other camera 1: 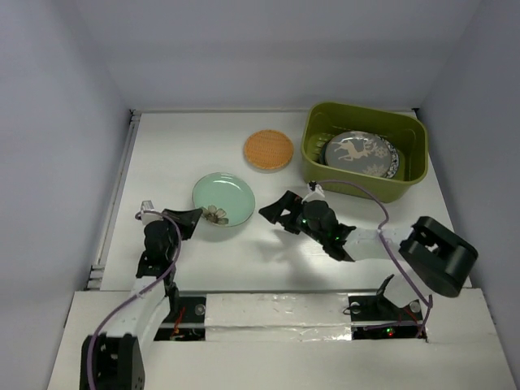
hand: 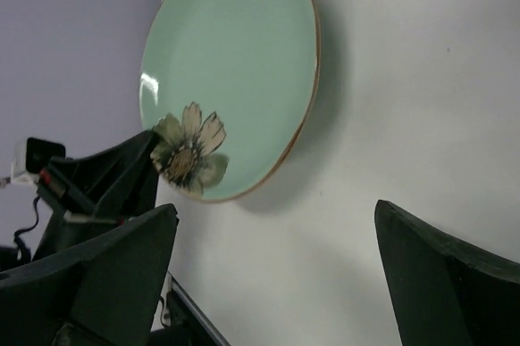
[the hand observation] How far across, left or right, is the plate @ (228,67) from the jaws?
Left 1.8 in
